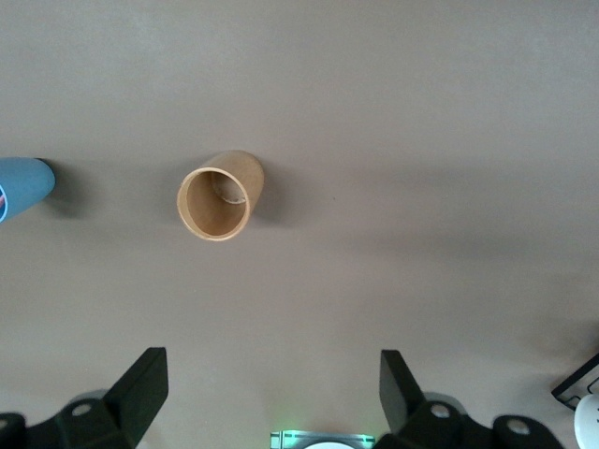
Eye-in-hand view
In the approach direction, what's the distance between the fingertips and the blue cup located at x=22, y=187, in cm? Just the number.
29.0
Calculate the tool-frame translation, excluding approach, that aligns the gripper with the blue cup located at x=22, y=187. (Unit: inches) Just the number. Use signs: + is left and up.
+13.0, +2.9
